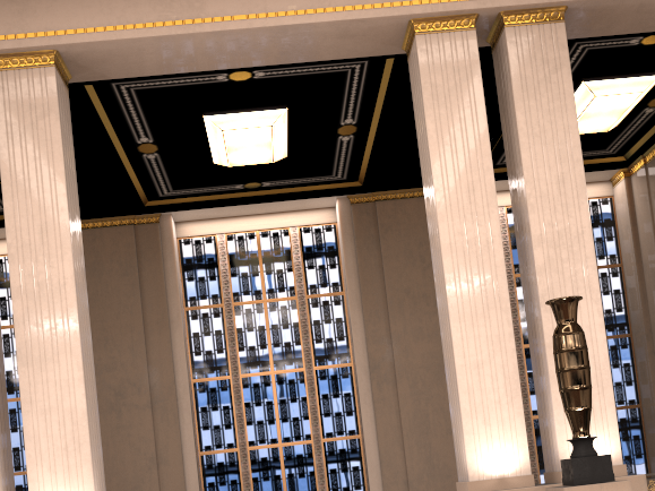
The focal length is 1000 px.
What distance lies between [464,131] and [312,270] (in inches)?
296

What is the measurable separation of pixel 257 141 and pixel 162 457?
232 inches

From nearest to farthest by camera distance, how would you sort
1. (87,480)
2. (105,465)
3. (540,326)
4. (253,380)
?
(87,480), (540,326), (105,465), (253,380)

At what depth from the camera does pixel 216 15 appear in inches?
458

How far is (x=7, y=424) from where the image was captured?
36.7ft

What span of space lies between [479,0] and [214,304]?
8550mm

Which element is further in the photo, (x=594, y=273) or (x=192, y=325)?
(x=192, y=325)

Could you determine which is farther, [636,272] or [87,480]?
[636,272]

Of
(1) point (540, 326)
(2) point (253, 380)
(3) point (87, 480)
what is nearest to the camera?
(3) point (87, 480)

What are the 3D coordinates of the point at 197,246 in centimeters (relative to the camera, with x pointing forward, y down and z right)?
(1872, 3, -241)

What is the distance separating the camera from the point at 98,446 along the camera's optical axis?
11097mm

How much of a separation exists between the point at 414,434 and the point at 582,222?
23.2 ft

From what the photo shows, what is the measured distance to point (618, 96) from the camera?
1490 cm

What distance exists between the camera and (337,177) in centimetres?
1776

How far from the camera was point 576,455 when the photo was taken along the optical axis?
9.47 m

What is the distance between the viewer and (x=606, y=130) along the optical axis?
1631 centimetres

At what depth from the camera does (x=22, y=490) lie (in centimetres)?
1752

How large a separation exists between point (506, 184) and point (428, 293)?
2.60m

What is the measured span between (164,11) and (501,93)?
13.1ft

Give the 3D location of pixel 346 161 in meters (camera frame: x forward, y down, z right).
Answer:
(16.97, -1.36, 0.32)

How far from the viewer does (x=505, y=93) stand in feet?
39.8

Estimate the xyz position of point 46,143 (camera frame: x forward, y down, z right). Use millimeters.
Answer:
(11391, -1107, -3106)

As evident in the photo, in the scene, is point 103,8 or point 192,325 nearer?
point 103,8
